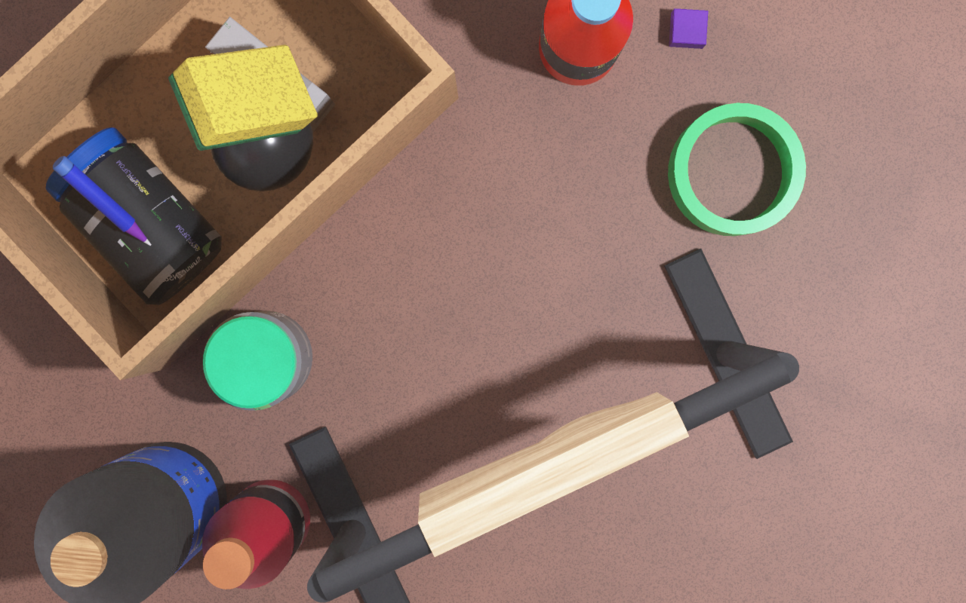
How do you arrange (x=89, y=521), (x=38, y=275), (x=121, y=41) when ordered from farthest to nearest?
(x=121, y=41)
(x=38, y=275)
(x=89, y=521)

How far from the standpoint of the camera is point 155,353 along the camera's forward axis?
124.2 centimetres

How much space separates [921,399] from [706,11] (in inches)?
13.10

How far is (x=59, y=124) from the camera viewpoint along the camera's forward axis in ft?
4.525

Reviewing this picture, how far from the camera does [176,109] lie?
1379 millimetres

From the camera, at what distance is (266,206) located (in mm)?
1379

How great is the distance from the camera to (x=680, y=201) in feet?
4.431

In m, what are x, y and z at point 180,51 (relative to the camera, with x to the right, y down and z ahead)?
(-0.226, -0.187, 1.378)

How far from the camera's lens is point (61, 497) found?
1.140 m

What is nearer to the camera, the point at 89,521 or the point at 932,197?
the point at 89,521

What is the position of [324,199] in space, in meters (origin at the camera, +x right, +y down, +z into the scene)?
(-0.108, -0.069, 1.250)

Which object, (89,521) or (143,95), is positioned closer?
(89,521)

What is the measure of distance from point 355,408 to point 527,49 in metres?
0.299

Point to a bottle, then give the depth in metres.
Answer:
[254,535], 1.205 metres

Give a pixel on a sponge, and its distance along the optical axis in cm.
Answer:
(242, 96), 120.4 cm

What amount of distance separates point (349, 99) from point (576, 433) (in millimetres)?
359

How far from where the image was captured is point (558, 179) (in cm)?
138.1

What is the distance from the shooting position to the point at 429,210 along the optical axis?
1.382 meters

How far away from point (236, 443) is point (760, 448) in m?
0.392
